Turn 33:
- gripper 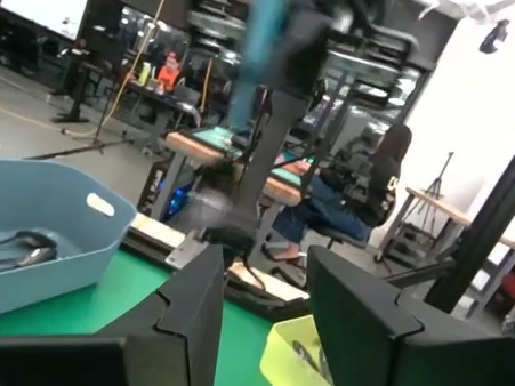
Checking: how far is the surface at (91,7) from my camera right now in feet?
about 14.4ft
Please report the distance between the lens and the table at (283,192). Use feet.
about 6.2ft
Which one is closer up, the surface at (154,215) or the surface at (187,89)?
the surface at (154,215)
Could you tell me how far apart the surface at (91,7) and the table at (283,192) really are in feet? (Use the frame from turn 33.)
about 13.2ft
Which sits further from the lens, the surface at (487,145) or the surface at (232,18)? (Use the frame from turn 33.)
the surface at (487,145)
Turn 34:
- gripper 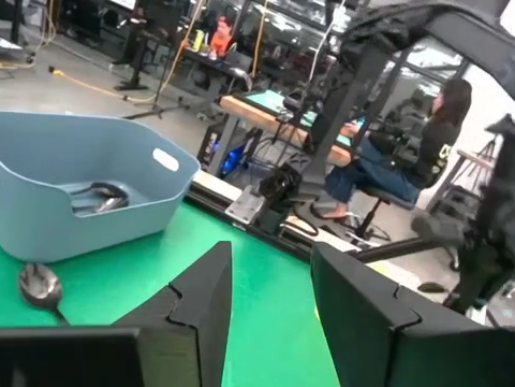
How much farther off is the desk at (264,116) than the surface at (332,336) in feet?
about 5.8ft
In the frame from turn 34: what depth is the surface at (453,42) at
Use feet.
about 1.4ft
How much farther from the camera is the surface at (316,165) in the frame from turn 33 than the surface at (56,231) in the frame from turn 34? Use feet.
6.5ft
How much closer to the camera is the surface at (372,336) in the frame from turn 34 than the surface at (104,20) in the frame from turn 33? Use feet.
14.3ft
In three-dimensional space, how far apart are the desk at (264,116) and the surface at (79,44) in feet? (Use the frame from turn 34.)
about 14.2ft
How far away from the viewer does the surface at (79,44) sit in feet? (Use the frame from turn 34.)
about 15.9ft
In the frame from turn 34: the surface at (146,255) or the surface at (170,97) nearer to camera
the surface at (146,255)
